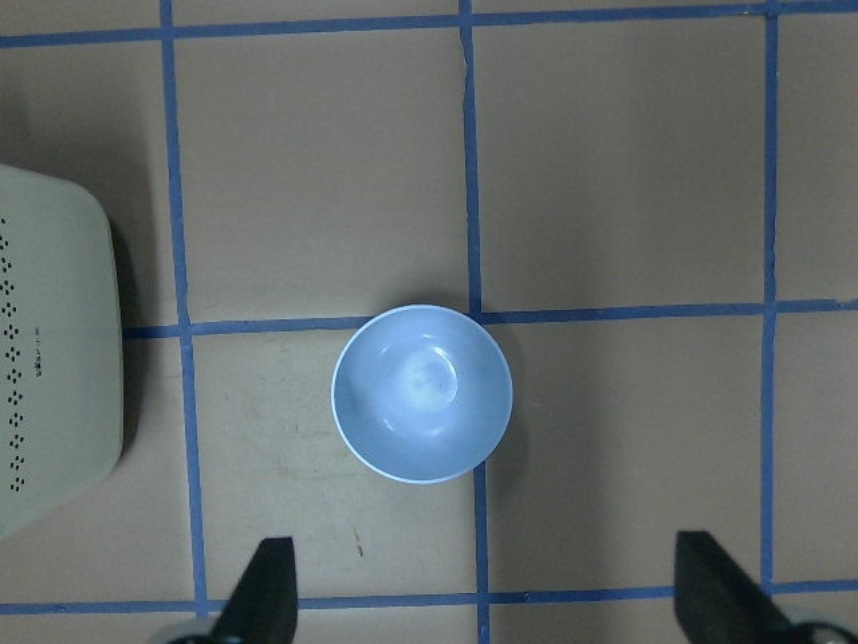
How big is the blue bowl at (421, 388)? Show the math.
Real size: about 13.8 cm
Edges: (331, 394), (511, 394)
Size in the image = 511 - 331 = 180 px
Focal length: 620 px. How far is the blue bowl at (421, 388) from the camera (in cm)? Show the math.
Distance = focal length * real size / size in the image = 620 * 13.8 / 180 = 47.5 cm
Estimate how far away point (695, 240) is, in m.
0.51
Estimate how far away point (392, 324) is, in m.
0.49
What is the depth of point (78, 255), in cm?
45.5
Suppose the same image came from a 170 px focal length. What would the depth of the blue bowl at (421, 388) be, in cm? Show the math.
Distance = focal length * real size / size in the image = 170 * 13.8 / 180 = 13.0 cm
